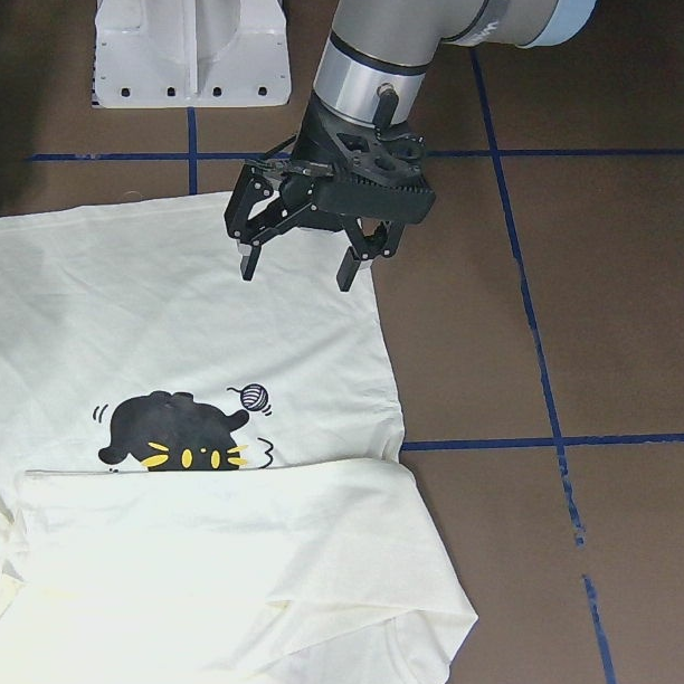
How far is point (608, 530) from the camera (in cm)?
81.8
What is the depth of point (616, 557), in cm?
81.0
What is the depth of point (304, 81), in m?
1.06
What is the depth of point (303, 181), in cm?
61.2
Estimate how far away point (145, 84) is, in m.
1.03
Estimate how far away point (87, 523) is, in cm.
78.8
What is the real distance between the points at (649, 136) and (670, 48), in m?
0.18
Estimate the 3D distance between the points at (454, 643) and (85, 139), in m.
0.74
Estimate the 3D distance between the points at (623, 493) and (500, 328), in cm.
22.6
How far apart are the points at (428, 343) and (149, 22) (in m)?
0.57
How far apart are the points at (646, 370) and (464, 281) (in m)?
0.23
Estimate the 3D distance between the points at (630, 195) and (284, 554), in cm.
65.9
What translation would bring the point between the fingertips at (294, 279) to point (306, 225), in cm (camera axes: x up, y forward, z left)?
4.0, -5.5, -0.7
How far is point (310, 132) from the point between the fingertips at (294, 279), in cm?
15.5
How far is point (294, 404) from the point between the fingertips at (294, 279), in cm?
20.3
